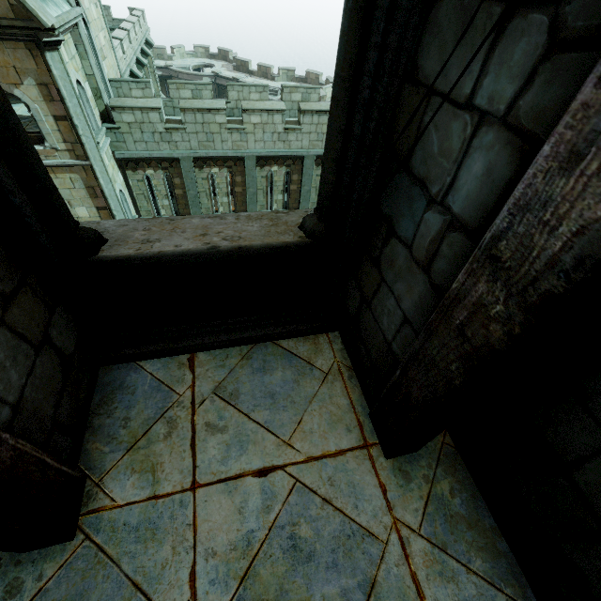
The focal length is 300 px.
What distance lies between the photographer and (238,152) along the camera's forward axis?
1531 cm

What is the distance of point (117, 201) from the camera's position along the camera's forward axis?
1359 cm

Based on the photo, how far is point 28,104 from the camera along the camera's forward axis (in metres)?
10.4

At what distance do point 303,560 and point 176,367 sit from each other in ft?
5.23

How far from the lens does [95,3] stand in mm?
14352

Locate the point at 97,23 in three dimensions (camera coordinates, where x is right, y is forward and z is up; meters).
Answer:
(-9.63, 14.23, 13.09)

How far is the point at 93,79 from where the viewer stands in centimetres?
1226

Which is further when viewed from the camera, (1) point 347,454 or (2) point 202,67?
(2) point 202,67

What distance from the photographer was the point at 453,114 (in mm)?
1195

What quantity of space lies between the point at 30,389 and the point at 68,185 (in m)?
14.7

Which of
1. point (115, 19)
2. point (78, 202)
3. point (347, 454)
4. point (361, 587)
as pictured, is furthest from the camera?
point (115, 19)

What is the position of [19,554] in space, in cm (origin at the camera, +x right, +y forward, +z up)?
(-155, 166, -140)

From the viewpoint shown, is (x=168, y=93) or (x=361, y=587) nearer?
(x=361, y=587)

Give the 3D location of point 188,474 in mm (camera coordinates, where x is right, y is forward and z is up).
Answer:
(-739, 1979, -1147)

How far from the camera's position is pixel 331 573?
5.63ft

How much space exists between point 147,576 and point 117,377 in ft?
4.31

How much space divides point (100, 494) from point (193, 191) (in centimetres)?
1667

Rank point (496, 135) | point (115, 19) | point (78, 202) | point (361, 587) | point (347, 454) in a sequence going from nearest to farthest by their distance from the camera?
1. point (496, 135)
2. point (361, 587)
3. point (347, 454)
4. point (78, 202)
5. point (115, 19)

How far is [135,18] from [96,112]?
58.7 feet

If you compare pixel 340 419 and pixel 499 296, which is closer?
pixel 499 296

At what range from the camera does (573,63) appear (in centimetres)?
79

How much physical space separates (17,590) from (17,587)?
0.04 feet

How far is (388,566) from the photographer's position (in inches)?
69.2
